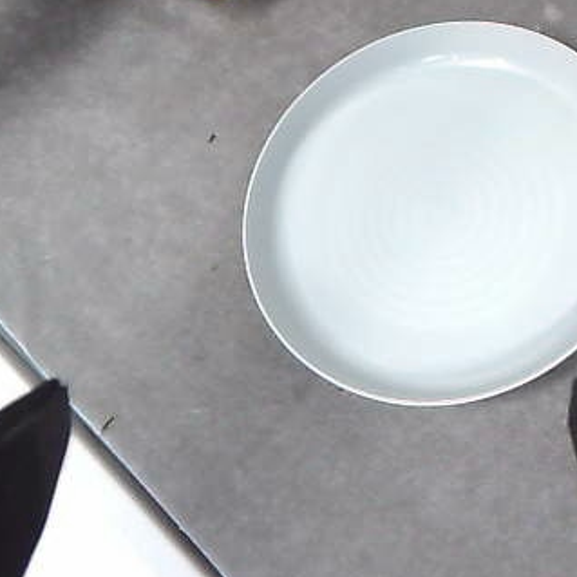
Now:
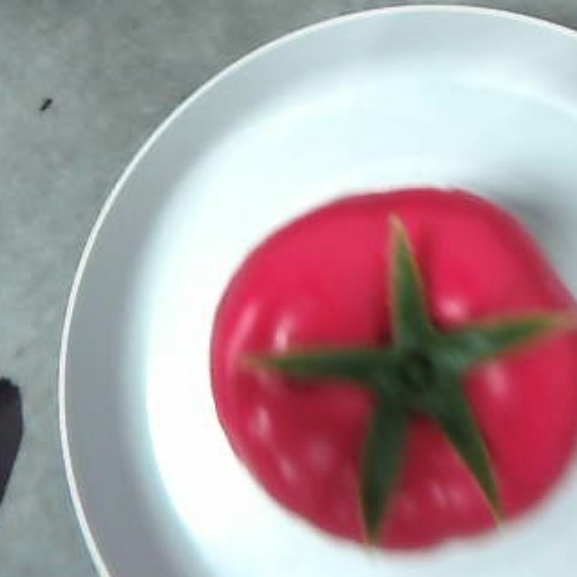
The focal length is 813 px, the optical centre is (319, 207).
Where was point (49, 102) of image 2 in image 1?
[213, 136]
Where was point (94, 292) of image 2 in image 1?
[256, 212]
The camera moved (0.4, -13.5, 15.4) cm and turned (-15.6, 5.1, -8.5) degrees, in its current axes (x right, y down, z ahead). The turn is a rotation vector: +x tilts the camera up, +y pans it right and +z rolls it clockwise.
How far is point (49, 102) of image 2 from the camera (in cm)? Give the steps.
Match in image 1: (213, 136)
Lens distortion: small
Without the rotation = (213, 136) rotated by (15.6, -5.1, 8.5) degrees = (159, -123)
Shift in y = -123 - 102 = -225 px
Pixels from centre = -123 - 207 = -330 px
Depth = (focal length * move down - pixels from centre * move ahead) / shift = (813 * (-13.5) - (-330) * 15.4) / (-225) = (-10975.5 - (-5082)) / (-225) = -5893.5 / (-225) = 26.2 cm
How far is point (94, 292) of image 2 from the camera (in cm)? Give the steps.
Match in image 1: (256, 212)
Lens distortion: small
Without the rotation = (256, 212) rotated by (15.6, -5.1, 8.5) degrees = (195, -31)
Shift in y = -31 - 292 = -323 px
Pixels from centre = -31 - 207 = -238 px
Depth = (focal length * move down - pixels from centre * move ahead) / shift = (813 * (-13.5) - (-238) * 15.4) / (-323) = (-10975.5 - (-3665.2)) / (-323) = -7310.3 / (-323) = 22.6 cm
